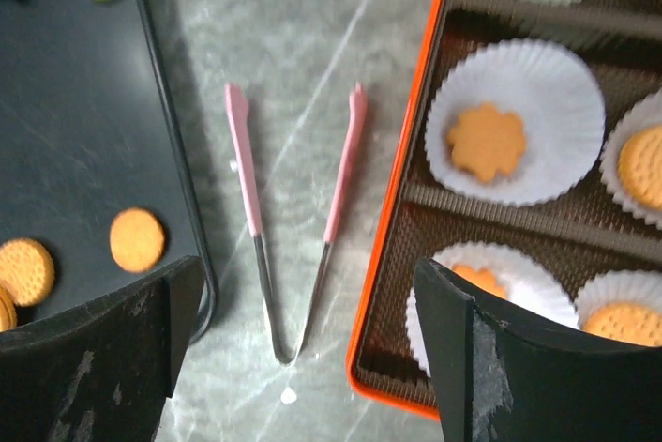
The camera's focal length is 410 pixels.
- If the black tray seen at (41, 79) were nudged away from the picture's centre line, which way would it travel, left or right?
= left
- To reach the dotted orange round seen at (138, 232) from the image centre, should the gripper move towards or away from the image's right edge?
= away from
- With the camera's leftward direction counted as positive, is the sideways correction the gripper needs to line up with the dotted orange round negative or positive?
= positive
